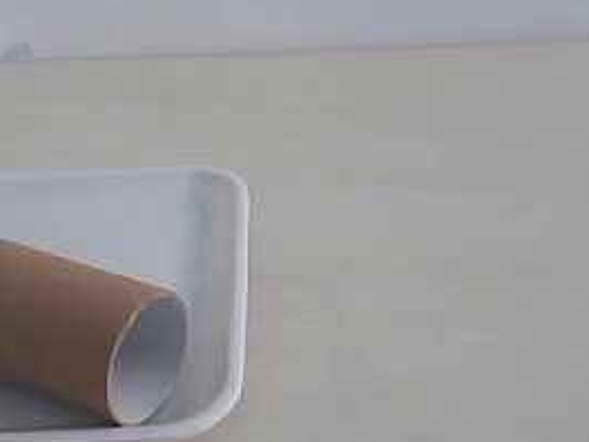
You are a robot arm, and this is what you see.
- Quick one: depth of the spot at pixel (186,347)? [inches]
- Looks like 17.1 in.
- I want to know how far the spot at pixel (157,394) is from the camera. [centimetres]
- Its depth is about 40.2 cm.
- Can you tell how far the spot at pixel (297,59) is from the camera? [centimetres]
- 68.7 cm from the camera.
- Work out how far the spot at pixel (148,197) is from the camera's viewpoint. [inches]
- Somewhere near 21.1 in.
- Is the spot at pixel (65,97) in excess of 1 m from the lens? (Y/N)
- N
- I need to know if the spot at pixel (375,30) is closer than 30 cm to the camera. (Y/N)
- N
